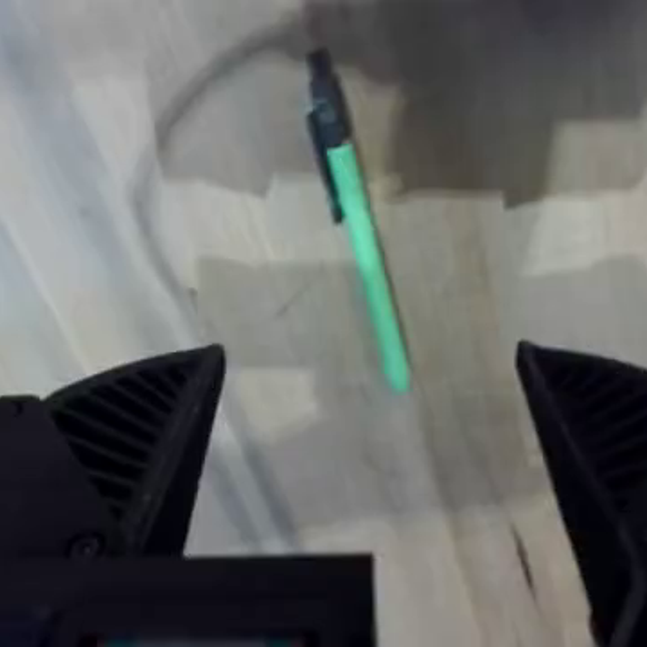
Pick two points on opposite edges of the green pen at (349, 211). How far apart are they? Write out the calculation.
Real size ≈ 14.2 cm
Edges: (311, 52), (393, 387)
Size in pixels = √((393 − 311)² + (387 − 52)²) = 345 px
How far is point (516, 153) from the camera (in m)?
0.248
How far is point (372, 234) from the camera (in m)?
0.262
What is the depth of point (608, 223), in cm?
25.9
